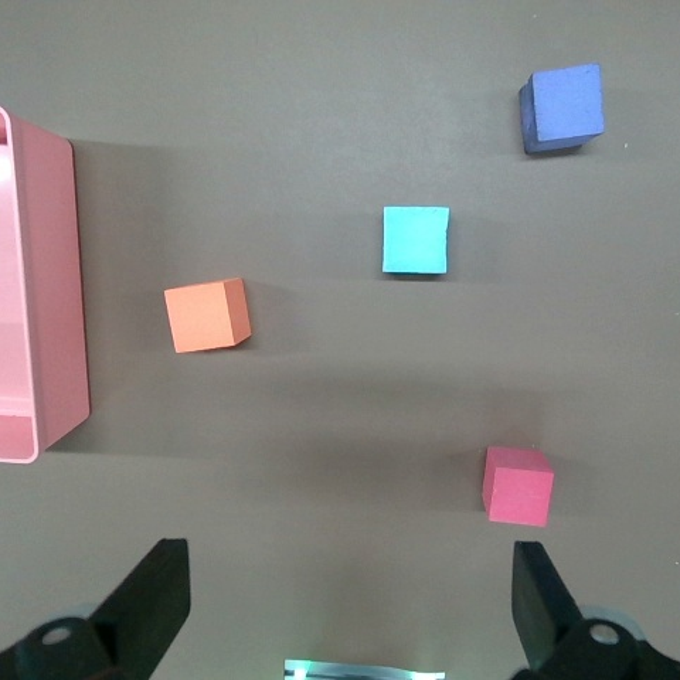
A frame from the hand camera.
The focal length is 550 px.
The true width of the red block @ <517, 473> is 6.6 centimeters.
